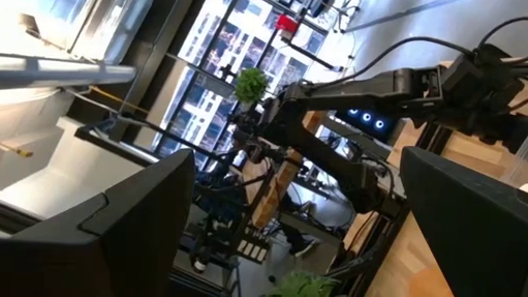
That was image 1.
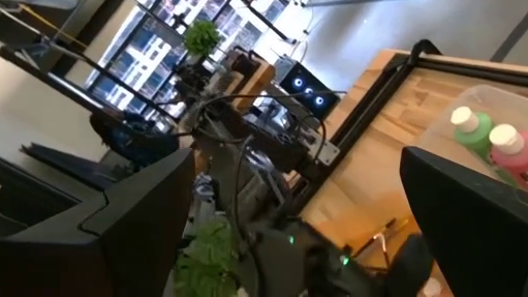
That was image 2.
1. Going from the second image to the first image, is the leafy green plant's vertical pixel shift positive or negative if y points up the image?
Negative
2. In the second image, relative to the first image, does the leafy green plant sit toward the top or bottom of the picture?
Top
